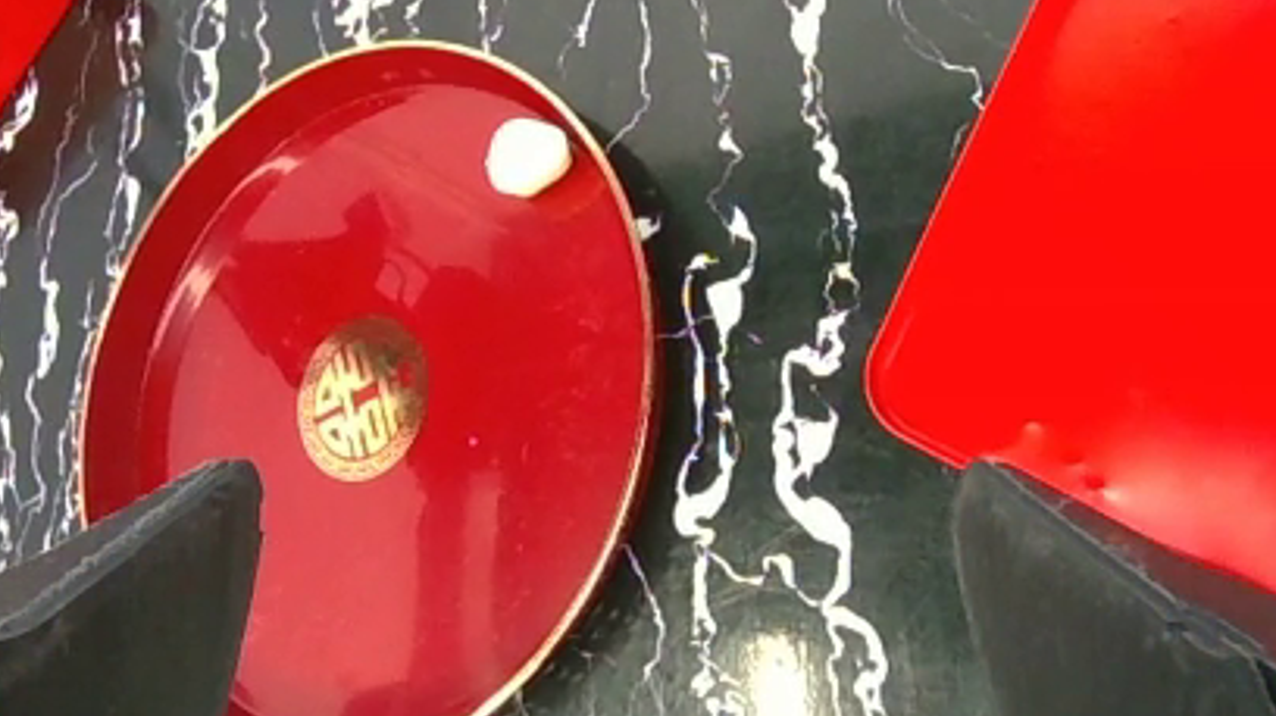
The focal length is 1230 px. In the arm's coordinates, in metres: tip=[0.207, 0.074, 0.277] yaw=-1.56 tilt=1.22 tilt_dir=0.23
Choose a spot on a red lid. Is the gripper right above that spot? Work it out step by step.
Red lid: pixel (1252, 279)
Going straight down, the gripper lands at: (1049, 610)
Offset right in the picture ≈ 0.069 m
Offset up in the picture ≈ 0.092 m
Picture right, in the arm's axes = (cos(yaw), sin(yaw)) = (cos(-1.56), sin(-1.56)) = (0.011, -1.000)
Picture up, in the arm's axes = (-sin(yaw), cos(yaw)) = (1.000, 0.011)
Move = offset right · picture right + offset up · picture up = 0.069 · (0.011, -1.000) + 0.092 · (1.000, 0.011) = (0.093, -0.068) m
Target = tip + move = (0.207, 0.074) + (0.093, -0.068) = (0.300, 0.006) m
Length of the move = √(0.093² + (-0.068)²) = 0.115 m
Lined up (within 0.02 m)? 0.115 ≥ 0.02, so no
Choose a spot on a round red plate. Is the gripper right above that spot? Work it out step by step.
Round red plate: pixel (420, 342)
Going straight down, the gripper lands at: (1049, 610)
Offset right in the picture ≈ -0.239 m
Offset up in the picture ≈ 0.118 m
Picture right, in the arm's axes = (cos(yaw), sin(yaw)) = (cos(-1.56), sin(-1.56)) = (0.011, -1.000)
Picture up, in the arm's axes = (-sin(yaw), cos(yaw)) = (1.000, 0.011)
Move = offset right · picture right + offset up · picture up = -0.239 · (0.011, -1.000) + 0.118 · (1.000, 0.011) = (0.115, 0.240) m
Target = tip + move = (0.207, 0.074) + (0.115, 0.240) = (0.322, 0.314) m
Length of the move = √(0.115² + 0.240²) = 0.266 m
Lined up (within 0.02 m)? 0.266 ≥ 0.02, so no
